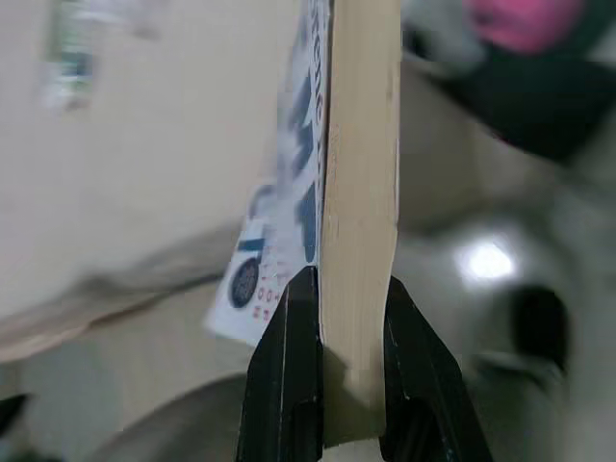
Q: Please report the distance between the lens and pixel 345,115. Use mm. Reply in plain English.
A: Estimated at 78 mm.
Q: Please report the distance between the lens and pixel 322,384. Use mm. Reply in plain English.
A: Estimated at 72 mm.
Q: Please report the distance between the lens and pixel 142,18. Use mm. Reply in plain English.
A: Estimated at 357 mm.
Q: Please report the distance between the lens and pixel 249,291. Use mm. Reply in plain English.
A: Estimated at 187 mm.
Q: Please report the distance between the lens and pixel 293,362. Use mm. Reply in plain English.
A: Estimated at 68 mm.
